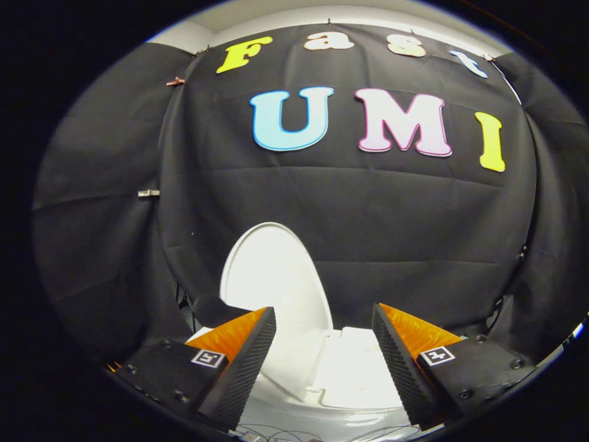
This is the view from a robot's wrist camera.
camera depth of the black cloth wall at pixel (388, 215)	67.9 cm
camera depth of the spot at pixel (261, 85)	66.8 cm
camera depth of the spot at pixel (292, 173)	73.0 cm
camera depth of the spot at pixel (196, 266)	96.3 cm
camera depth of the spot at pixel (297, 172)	72.5 cm
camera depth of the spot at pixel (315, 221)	75.2 cm
